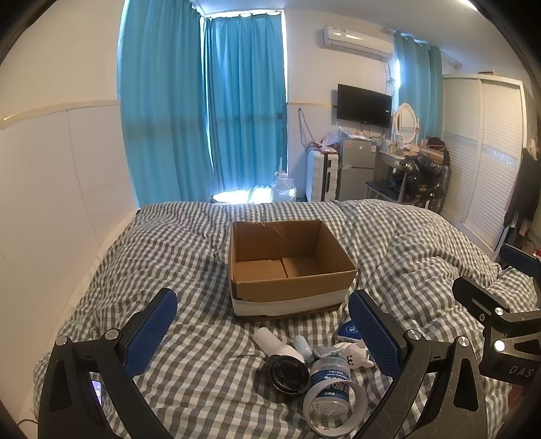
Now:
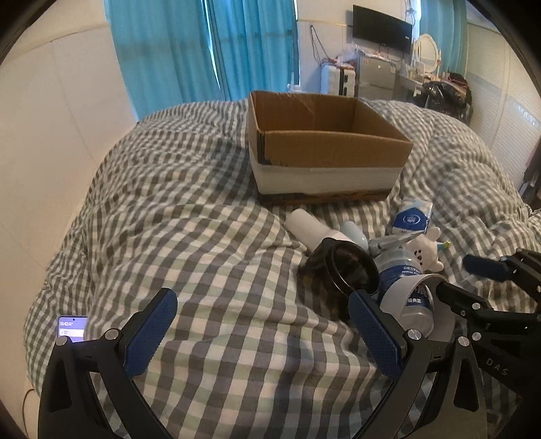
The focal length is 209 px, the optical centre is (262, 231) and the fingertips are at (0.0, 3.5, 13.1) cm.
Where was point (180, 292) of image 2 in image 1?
[183, 382]
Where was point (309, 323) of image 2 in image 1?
[257, 403]
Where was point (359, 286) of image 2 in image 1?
[292, 386]
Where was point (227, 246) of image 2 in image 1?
[210, 355]
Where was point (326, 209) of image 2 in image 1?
[286, 323]
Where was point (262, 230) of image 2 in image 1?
[234, 344]
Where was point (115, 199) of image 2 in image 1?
[127, 303]
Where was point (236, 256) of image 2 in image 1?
[216, 362]
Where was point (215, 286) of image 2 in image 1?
[203, 381]
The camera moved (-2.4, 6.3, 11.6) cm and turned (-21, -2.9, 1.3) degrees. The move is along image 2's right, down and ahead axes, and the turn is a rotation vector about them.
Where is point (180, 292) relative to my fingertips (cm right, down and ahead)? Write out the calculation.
Same point in image 1: (183, 382)
Lens distortion: too large to triangulate
Depth ≈ 13.7 cm
Right of the camera ≈ -5.9 cm
Down from the camera ≈ 4.4 cm
Offset = (right, down, depth) − fingertips = (-5.9, 4.4, 13.7) − (0.0, 3.5, 13.1) = (-5.9, 0.9, 0.6) cm
Between the fingers? no
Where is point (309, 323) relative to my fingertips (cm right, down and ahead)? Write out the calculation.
Same point in image 1: (257, 403)
Lens distortion: too large to triangulate
Depth ≈ 13.9 cm
Right of the camera ≈ 3.4 cm
Down from the camera ≈ 6.7 cm
Offset = (right, down, depth) − fingertips = (3.4, 6.7, 13.9) − (0.0, 3.5, 13.1) = (3.4, 3.2, 0.8) cm
Between the fingers? no
